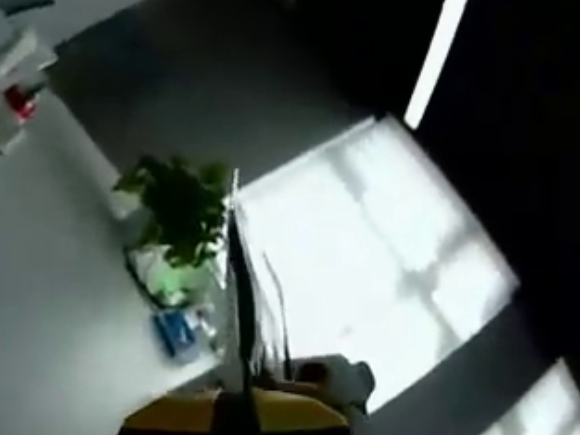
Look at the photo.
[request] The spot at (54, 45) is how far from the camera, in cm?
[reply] Roughly 247.0 cm.
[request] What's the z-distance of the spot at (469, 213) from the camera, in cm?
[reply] Roughly 283.0 cm.
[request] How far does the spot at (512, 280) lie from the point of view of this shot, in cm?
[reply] Roughly 264.0 cm.
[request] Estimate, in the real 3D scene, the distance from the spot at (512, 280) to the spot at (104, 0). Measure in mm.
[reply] Roughly 3756 mm.
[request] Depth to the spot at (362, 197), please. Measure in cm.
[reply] Roughly 285.6 cm.
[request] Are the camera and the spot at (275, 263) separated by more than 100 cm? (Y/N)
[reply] Y.
